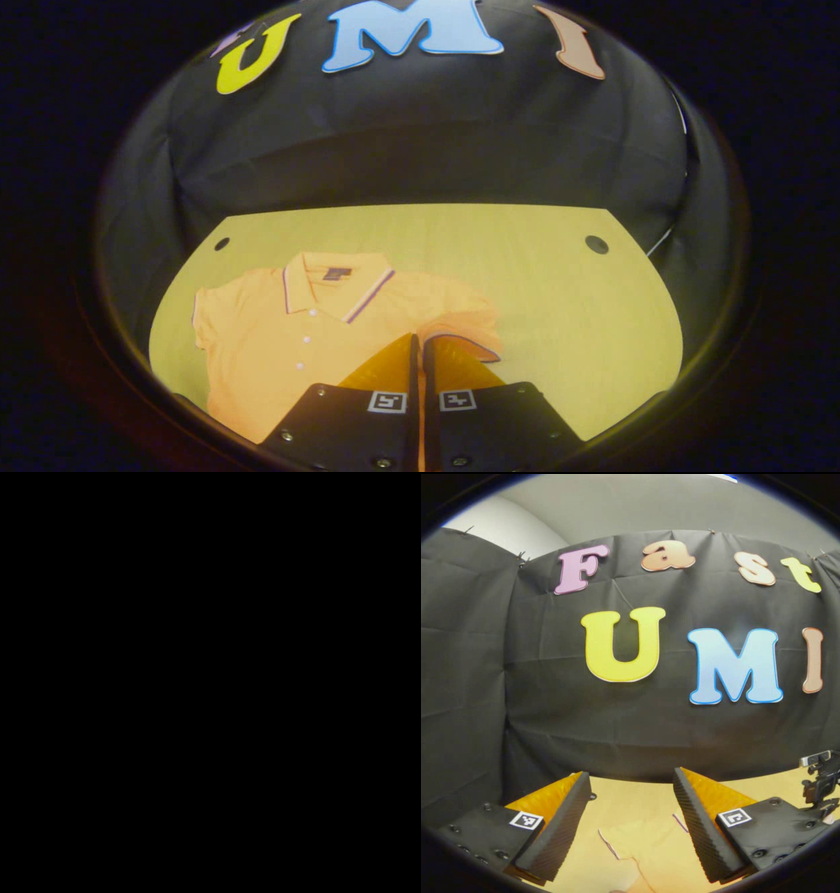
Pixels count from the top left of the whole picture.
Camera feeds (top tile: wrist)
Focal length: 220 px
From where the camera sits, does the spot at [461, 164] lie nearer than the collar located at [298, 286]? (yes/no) no
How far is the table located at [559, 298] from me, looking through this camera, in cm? 23.2
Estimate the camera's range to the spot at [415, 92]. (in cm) 30.9
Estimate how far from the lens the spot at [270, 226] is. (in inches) 17.1
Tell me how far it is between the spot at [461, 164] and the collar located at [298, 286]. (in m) 0.377
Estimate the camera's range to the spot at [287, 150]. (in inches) 15.3
